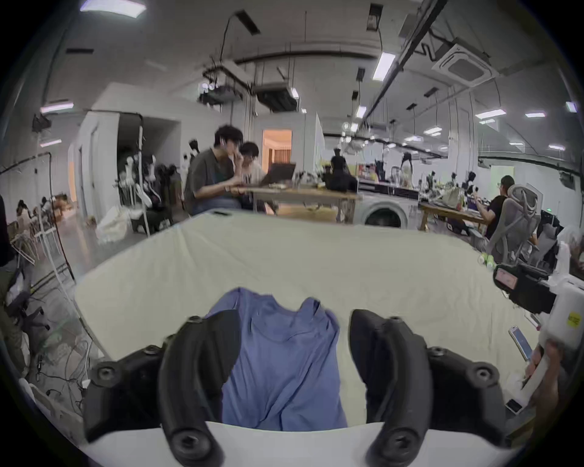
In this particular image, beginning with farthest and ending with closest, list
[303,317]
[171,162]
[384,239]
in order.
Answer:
[171,162], [384,239], [303,317]

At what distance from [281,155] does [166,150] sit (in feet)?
12.81

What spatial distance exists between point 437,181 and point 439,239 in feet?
20.78

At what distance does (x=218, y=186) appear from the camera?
1277mm

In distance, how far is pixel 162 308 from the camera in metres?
0.32

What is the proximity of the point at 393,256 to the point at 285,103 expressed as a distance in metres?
5.95

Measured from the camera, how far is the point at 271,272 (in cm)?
51.5

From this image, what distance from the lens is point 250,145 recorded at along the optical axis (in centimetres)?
162.6

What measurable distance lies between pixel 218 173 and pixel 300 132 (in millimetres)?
5247

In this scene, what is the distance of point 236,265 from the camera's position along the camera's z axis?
0.53m

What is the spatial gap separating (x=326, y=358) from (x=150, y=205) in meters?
2.93

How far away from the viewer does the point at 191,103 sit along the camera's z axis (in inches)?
138.05

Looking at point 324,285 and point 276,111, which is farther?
point 276,111

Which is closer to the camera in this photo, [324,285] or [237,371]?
[237,371]

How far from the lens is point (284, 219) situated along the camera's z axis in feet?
3.52

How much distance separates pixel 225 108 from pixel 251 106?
0.93 meters

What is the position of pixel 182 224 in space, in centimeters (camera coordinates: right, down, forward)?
(-61.3, -5.5, 84.9)

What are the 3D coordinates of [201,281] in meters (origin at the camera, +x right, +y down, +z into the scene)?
(-0.258, 0.134, 0.438)

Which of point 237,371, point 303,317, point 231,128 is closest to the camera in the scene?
point 237,371

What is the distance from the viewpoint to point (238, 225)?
0.91 m

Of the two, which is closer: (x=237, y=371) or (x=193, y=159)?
(x=237, y=371)

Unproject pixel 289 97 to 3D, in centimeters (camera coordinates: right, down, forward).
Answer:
(-9.0, -425.7, 432.5)

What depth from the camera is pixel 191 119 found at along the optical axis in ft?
12.18
